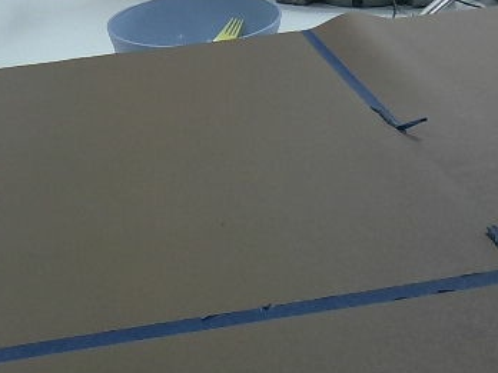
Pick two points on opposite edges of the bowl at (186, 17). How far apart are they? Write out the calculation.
Real span ≈ 19.7 cm
Edges: (107, 29), (278, 8)
Span in pixels = √((278 − 107)² + (29 − 8)²) = 172 px
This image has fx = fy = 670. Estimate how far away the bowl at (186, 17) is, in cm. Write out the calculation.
Distance = focal length × real span / span in pixels = 670 × 19.7 / 172 = 76.7 cm
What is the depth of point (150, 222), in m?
0.404
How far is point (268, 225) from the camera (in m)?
0.392
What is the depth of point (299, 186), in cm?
42.5
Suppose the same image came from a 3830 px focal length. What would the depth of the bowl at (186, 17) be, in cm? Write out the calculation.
Distance = focal length × real span / span in pixels = 3830 × 19.7 / 172 = 438.7 cm
